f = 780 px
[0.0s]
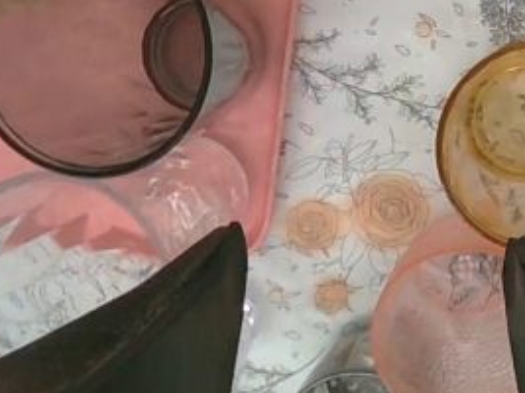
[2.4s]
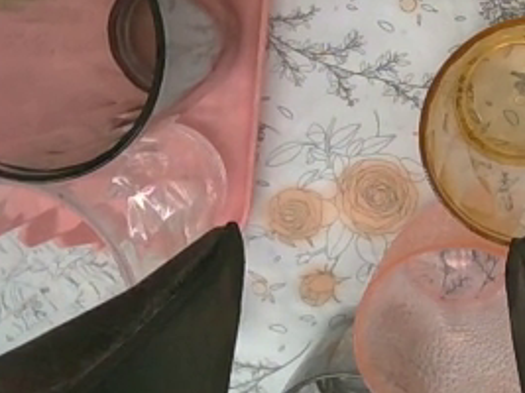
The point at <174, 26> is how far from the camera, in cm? approx. 23.8 centimeters
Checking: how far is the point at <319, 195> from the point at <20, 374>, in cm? approx. 29.7 centimeters
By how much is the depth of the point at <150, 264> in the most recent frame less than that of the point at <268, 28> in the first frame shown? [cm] 11.5 centimeters
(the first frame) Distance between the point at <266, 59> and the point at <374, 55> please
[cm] approx. 5.4 centimeters
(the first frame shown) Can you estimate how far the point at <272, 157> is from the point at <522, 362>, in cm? approx. 27.6 centimeters
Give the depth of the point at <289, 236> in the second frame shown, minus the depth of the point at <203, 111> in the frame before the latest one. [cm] 12.6 centimeters
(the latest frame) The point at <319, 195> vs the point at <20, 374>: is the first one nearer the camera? no
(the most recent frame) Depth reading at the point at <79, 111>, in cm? approx. 31.4 centimeters
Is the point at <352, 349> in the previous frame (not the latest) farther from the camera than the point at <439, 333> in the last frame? yes
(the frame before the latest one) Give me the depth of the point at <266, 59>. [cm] approx. 38.6 centimeters
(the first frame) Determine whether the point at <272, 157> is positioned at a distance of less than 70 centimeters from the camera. yes
